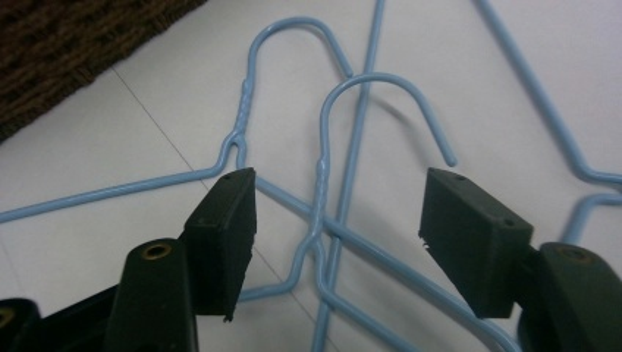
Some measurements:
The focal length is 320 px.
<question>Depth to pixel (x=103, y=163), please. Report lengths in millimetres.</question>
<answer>165 millimetres.</answer>
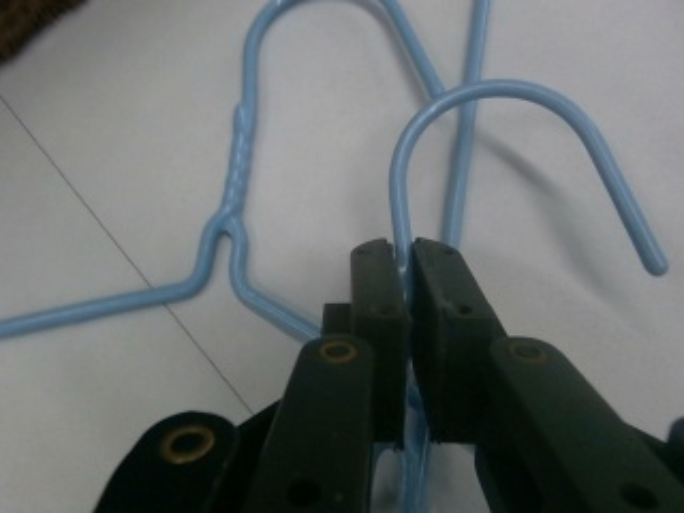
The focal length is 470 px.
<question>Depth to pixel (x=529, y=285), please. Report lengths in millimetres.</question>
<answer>115 millimetres.</answer>
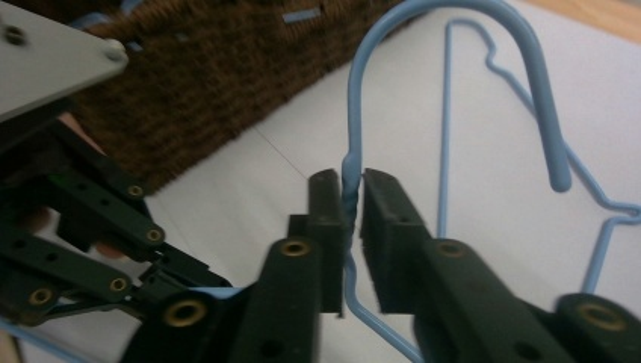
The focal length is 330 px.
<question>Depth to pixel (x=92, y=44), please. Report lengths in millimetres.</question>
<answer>101 millimetres.</answer>
